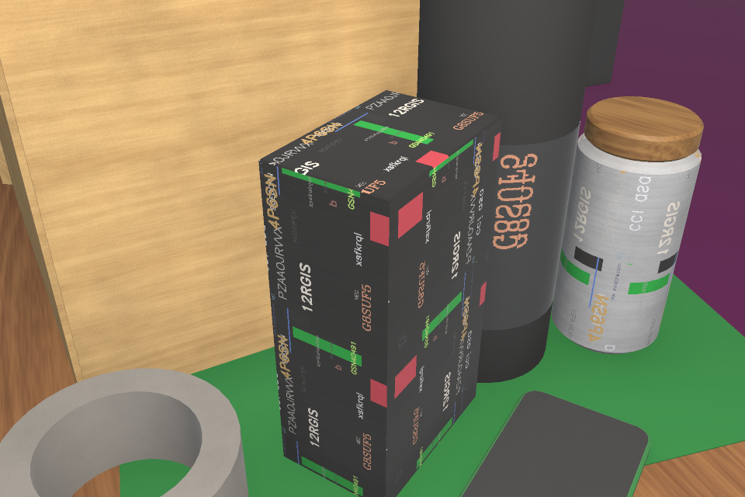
Would you say the box at (379,283) or the jar at (625,221) is farther from the camera?
Answer:
the jar
distance from camera to point (337,383)? No need to be exact.
Answer:
36 cm
Check if point (52,328) is closer to camera than point (141,422). (Y/N)
Answer:
N
Distance from camera to point (81,182): does it exceed 93 cm? (Y/N)
Answer:
N
